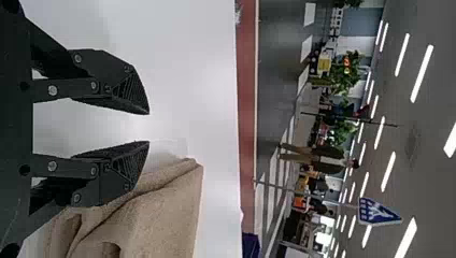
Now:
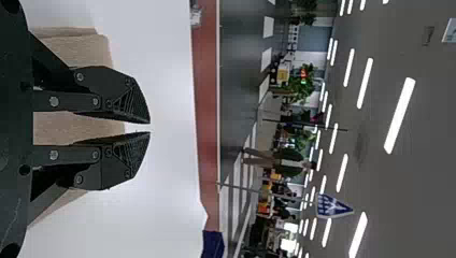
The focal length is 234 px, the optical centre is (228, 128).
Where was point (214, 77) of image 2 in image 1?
[252, 74]
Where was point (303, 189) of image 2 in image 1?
[342, 184]
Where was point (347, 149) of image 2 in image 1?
[396, 147]
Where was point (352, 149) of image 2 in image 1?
[401, 148]
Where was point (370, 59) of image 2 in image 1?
[430, 46]
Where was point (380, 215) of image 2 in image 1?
[434, 224]
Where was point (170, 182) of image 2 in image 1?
[213, 231]
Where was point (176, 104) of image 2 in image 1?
[221, 155]
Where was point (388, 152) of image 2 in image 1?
[449, 155]
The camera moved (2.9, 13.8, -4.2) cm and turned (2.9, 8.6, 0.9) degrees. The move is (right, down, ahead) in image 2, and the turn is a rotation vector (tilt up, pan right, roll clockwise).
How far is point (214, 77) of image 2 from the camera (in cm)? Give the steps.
Match in image 1: (252, 74)
Lens distortion: small
Without the rotation = (252, 74) rotated by (-2.9, -8.6, -0.9) degrees = (216, 86)
Shift in y = 86 - 77 = 9 px, too small to triangulate
Estimated depth ≈ 321.6 cm
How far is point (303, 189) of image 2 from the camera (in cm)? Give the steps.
Match in image 1: (342, 184)
Lens distortion: small
Without the rotation = (342, 184) rotated by (-2.9, -8.6, -0.9) degrees = (303, 192)
Shift in y = 192 - 189 = 3 px, too small to triangulate
Estimated depth ≈ 1237.9 cm
